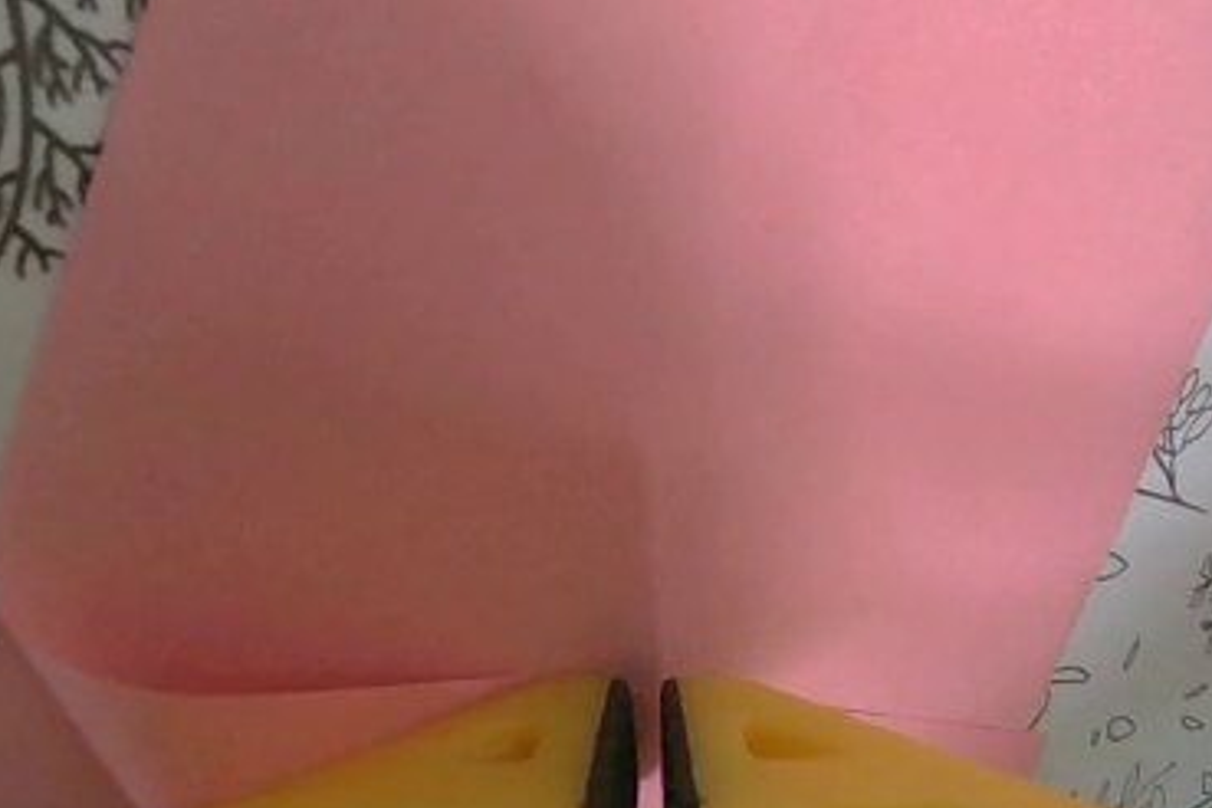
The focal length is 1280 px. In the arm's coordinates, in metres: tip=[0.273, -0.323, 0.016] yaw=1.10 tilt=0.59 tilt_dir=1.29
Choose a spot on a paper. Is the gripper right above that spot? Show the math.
Paper: pixel (707, 129)
Spot straight below the gripper: (634, 720)
Offset right in the image ≈ 0.005 m
Offset up in the image ≈ 0.044 m
Image right, in the arm's axes = (cos(yaw), sin(yaw)) = (cos(1.10), sin(1.10)) = (0.454, 0.891)
Image up, in the arm's axes = (-sin(yaw), cos(yaw)) = (-0.891, 0.454)
Move = offset right × image right + offset up × image up = 0.005 × (0.454, 0.891) + 0.044 × (-0.891, 0.454) = (-0.037, 0.024) m
Goal = tip + move = (0.273, -0.323) + (-0.037, 0.024) = (0.236, -0.299) m
Length of the move = √((-0.037)² + 0.024²) = 0.044 m
Lined up (within 0.02 m)? 0.044 ≥ 0.02, so no
